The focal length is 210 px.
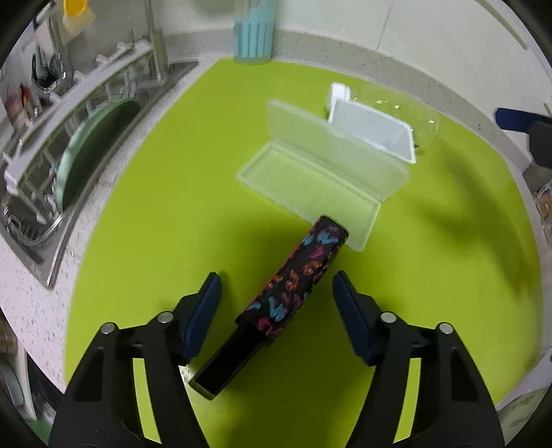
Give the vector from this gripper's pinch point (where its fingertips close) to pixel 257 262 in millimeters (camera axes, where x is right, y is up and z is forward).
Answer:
(-11, 10, 2)

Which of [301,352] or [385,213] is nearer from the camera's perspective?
[301,352]

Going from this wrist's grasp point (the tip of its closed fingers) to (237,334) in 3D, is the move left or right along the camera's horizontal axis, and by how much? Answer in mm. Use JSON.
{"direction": "left", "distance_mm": 19}

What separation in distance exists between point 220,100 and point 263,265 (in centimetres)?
19.6

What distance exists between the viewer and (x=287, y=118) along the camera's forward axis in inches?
5.32

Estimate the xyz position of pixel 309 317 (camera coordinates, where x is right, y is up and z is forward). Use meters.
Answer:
(0.021, -0.057, 0.118)

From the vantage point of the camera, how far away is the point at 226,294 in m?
0.121

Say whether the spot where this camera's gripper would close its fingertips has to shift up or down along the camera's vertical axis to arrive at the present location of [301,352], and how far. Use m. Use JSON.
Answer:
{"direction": "down", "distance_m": 0.042}

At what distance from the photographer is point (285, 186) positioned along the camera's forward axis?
0.523 ft

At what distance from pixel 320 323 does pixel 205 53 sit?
0.462m

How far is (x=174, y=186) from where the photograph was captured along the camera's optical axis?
0.153 meters

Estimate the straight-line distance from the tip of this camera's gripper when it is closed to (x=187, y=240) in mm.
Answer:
64

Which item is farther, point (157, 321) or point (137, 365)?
point (137, 365)

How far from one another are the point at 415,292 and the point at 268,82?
0.949 ft

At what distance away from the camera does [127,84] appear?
17.6 cm

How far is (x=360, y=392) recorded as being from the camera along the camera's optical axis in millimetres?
96

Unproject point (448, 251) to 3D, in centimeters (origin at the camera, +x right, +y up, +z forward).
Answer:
(16.0, -2.6, 14.7)

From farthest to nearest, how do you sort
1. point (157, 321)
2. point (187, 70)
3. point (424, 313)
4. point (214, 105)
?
point (187, 70), point (214, 105), point (424, 313), point (157, 321)

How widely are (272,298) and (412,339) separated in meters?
0.069

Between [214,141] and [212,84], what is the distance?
0.128 meters

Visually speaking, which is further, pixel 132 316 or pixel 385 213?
pixel 385 213

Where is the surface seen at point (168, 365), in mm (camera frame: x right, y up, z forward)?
(-34, -45, 49)

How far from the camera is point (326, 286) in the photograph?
12.8 centimetres

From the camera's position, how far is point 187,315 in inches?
3.04

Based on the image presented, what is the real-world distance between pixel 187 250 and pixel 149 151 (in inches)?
4.49

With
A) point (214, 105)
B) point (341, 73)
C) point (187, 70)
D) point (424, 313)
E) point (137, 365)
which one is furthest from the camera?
point (341, 73)

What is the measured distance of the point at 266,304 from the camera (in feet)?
0.329
